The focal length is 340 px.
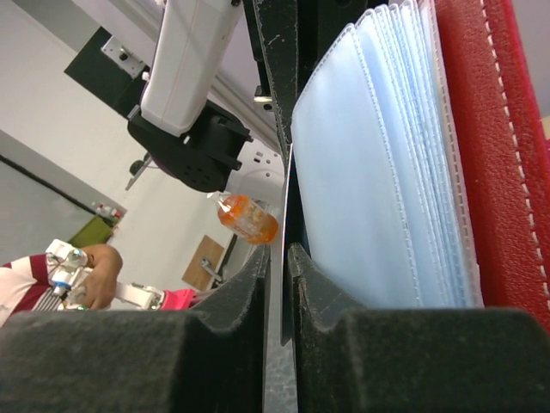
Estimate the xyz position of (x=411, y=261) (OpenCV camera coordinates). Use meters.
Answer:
(0.036, 0.014, 0.092)

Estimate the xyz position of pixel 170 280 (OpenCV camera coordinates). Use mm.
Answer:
(-894, 566, 2733)

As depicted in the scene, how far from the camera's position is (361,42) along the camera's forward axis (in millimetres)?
90

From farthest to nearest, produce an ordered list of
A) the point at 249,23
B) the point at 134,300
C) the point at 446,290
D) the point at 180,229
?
the point at 180,229 → the point at 134,300 → the point at 249,23 → the point at 446,290

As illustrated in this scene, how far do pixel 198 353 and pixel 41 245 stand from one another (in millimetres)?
2754

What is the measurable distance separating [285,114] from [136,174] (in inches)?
45.66

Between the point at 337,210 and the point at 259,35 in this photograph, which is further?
the point at 259,35

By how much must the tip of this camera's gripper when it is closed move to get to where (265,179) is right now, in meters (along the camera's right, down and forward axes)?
(-0.018, -0.055, 0.271)

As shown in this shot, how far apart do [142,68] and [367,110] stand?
1.166 metres

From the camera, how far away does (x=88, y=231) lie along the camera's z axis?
2.442 meters

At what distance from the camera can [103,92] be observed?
1.064m

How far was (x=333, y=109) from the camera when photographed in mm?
99

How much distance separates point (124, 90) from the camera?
1.081 meters

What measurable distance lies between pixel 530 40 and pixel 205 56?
48.0 centimetres

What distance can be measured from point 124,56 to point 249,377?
119.5 cm

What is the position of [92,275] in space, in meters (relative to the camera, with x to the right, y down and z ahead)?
(-0.522, 0.179, 0.927)

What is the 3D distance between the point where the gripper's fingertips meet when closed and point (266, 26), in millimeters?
105

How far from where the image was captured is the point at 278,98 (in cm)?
17.4

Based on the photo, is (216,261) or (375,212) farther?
(216,261)

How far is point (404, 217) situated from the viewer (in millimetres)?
89

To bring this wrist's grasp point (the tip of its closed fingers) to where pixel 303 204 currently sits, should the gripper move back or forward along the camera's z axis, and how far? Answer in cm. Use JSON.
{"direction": "back", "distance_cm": 2.5}

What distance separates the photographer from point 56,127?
2.443 m

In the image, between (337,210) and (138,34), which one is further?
(138,34)

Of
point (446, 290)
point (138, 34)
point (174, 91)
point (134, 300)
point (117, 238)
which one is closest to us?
point (446, 290)

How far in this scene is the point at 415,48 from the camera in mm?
87

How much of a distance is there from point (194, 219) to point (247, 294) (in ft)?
9.845

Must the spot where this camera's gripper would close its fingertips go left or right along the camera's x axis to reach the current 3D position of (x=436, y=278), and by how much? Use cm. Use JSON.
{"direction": "right", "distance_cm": 4.4}
